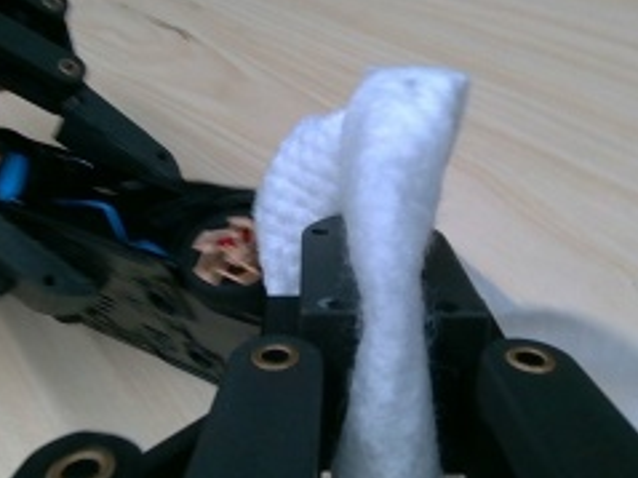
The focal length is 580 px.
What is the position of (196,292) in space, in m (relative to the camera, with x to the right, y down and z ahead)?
(-0.024, 0.010, 0.114)

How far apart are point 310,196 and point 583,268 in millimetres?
109

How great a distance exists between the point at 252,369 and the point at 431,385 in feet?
0.088

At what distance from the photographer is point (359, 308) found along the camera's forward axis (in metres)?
0.081

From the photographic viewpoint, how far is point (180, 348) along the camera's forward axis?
16.3 cm

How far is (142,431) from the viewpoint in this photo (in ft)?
0.544

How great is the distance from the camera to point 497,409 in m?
0.064

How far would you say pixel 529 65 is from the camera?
9.85 inches

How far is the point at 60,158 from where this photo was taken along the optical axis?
17.0 centimetres

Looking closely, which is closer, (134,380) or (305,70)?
(134,380)

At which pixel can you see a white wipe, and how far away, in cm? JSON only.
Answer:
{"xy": [385, 209], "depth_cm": 8.8}

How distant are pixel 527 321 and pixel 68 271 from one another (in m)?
0.126

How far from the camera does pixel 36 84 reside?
0.167 m

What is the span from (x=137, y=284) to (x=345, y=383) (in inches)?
3.34

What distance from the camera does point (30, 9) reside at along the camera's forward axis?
168 mm

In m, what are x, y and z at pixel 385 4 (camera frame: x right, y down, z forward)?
(0.036, -0.128, 0.312)

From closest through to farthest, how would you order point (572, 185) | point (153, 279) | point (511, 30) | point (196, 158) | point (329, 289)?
point (329, 289), point (153, 279), point (572, 185), point (196, 158), point (511, 30)

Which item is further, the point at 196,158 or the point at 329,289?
the point at 196,158
